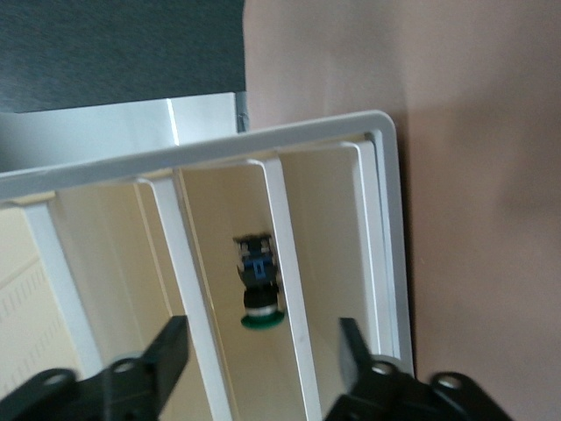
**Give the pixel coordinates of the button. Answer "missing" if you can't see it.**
(x=260, y=289)

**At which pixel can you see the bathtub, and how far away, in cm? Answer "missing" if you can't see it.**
missing

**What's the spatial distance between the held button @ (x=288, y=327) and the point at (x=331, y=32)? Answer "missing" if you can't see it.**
missing

